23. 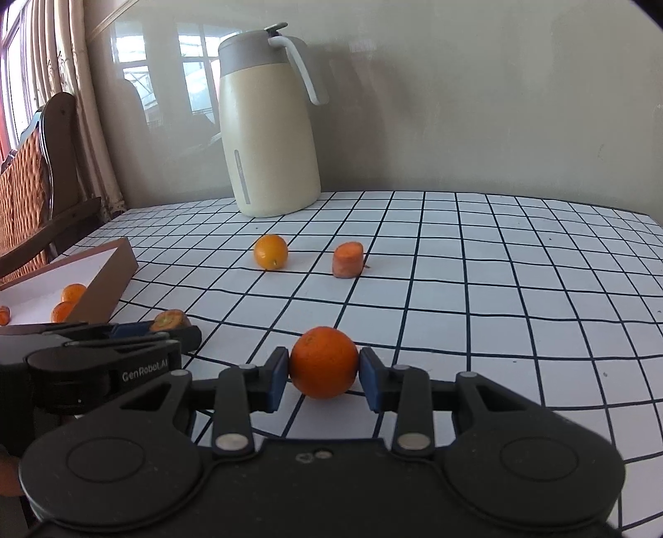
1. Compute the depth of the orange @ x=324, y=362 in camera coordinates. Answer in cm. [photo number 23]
12.7
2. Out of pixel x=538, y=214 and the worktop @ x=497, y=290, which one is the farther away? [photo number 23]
pixel x=538, y=214
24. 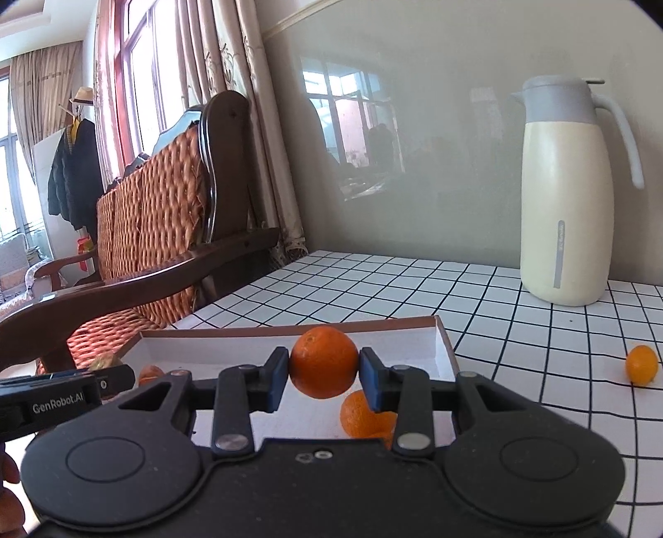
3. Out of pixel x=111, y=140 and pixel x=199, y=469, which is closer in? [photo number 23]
pixel x=199, y=469
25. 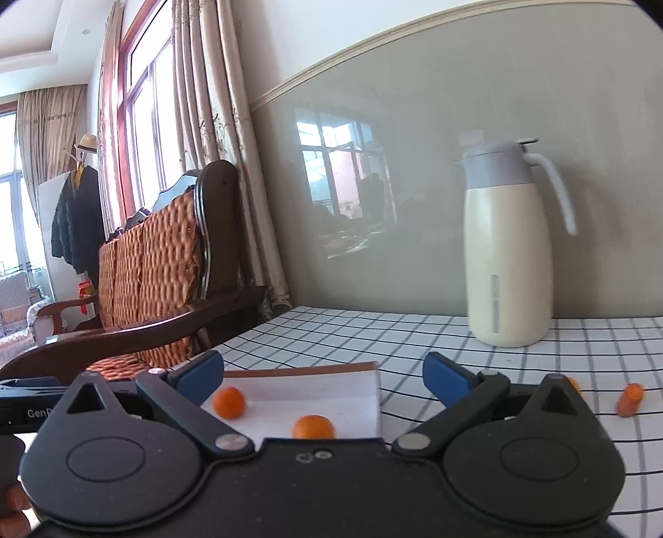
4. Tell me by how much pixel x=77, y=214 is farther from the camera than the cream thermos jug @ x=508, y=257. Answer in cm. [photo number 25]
137.5
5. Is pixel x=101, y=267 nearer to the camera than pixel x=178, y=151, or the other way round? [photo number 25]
pixel x=178, y=151
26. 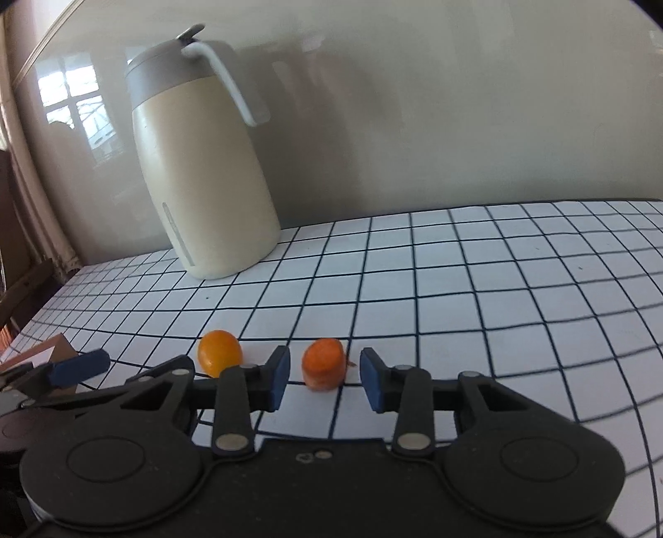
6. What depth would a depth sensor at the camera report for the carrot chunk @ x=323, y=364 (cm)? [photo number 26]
17.5
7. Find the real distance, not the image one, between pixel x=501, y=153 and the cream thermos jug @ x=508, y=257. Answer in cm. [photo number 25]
13.1
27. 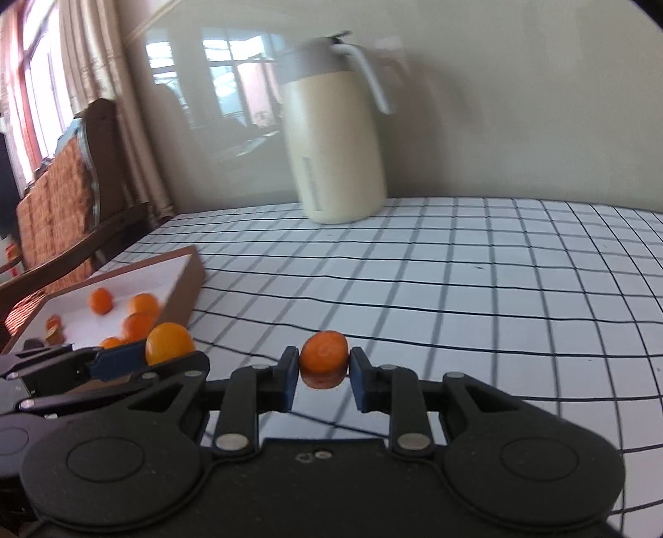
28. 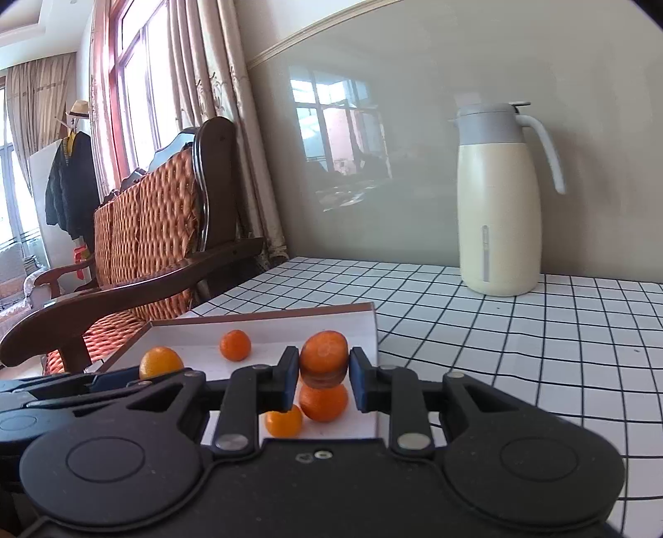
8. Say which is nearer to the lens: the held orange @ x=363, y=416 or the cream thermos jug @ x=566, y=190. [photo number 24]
held orange
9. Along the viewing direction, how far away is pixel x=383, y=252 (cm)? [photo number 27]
34.9
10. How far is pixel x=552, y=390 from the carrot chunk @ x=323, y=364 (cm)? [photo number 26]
14.0
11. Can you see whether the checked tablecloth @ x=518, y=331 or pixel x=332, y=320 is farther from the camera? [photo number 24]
pixel x=332, y=320
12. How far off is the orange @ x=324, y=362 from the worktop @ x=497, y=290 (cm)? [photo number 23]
17.3
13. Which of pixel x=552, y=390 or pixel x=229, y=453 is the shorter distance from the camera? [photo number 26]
pixel x=229, y=453
